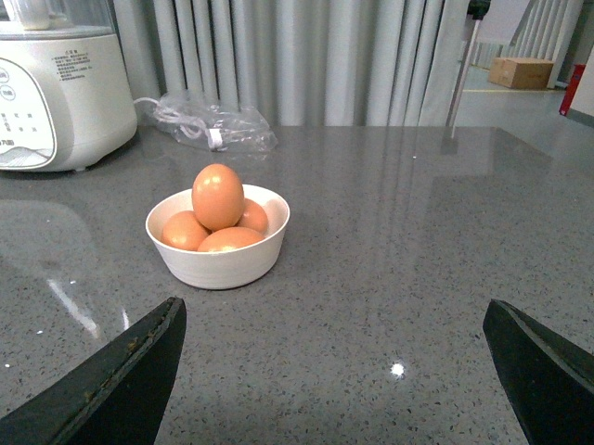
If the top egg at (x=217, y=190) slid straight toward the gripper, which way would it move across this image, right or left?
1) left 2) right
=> 2)
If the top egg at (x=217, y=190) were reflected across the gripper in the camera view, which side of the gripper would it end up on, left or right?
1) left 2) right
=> 2)
